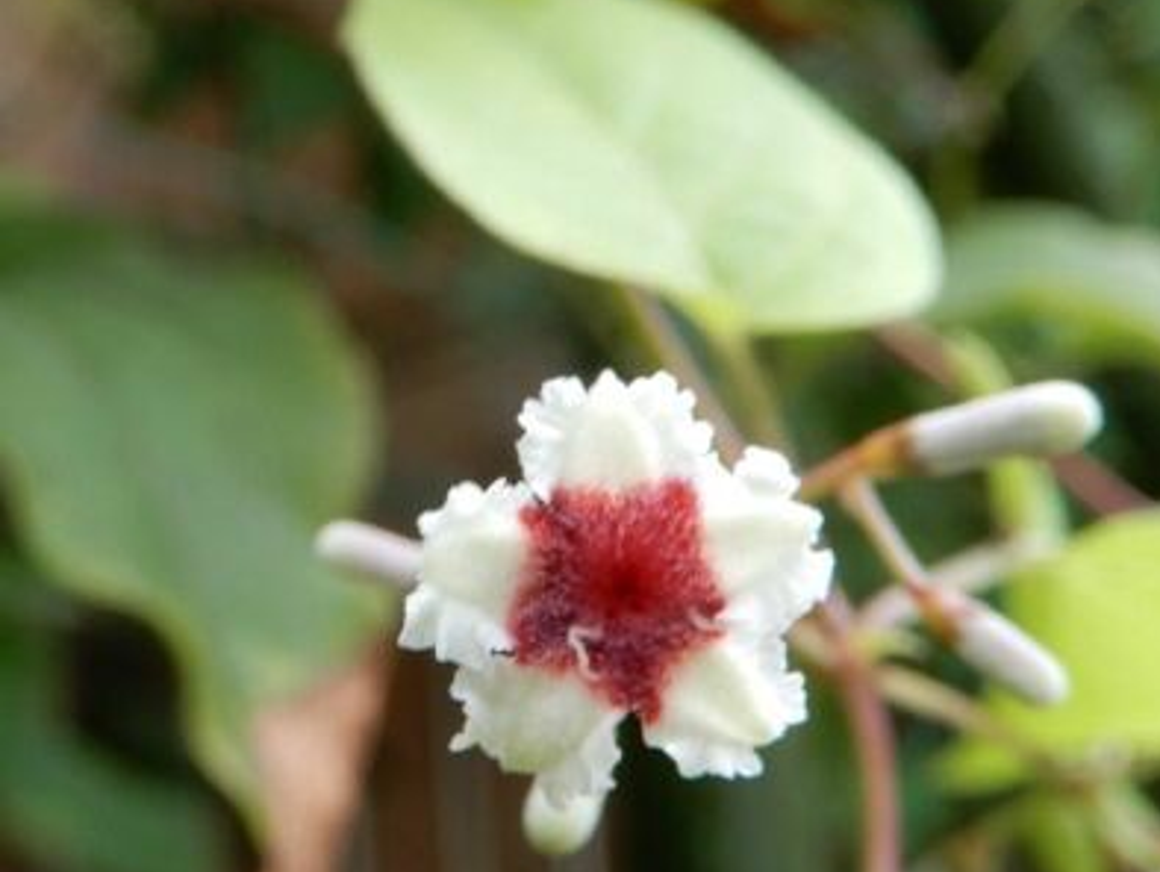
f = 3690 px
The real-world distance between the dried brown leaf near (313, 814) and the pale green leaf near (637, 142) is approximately 0.03 metres.
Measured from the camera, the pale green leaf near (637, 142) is 0.12 metres away.
